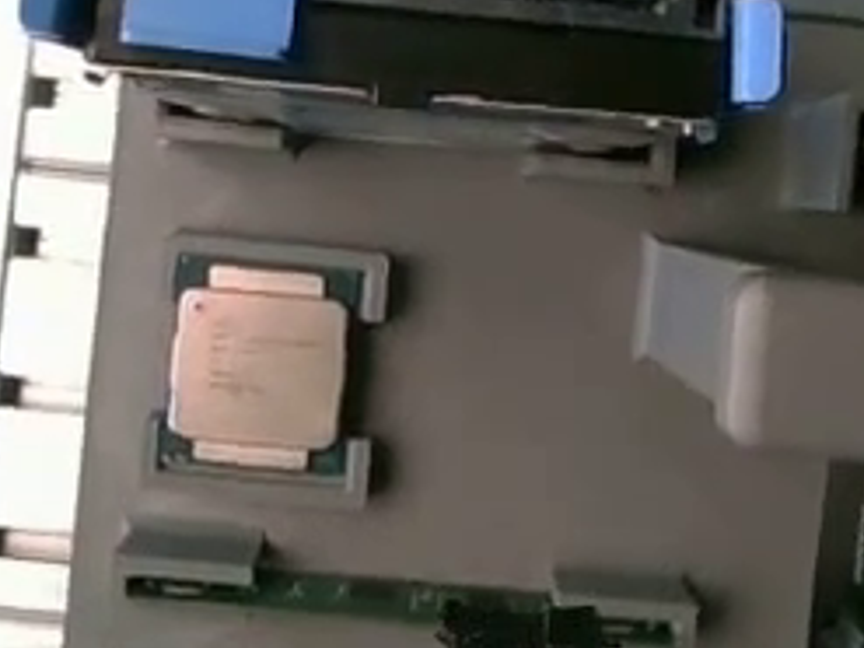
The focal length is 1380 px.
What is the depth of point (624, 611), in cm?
34.1
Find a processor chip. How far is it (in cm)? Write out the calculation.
Location: (257, 380)
Endpoints: (174, 369), (341, 387)
Apparent span = √((341 − 174)² + (387 − 369)²) = 168 px
Physical span ≈ 4.2 cm
Depth = focal length × physical span / apparent span = 1380 × 4.2 / 168 = 34.5 cm
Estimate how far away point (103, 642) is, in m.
0.357
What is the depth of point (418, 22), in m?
0.216
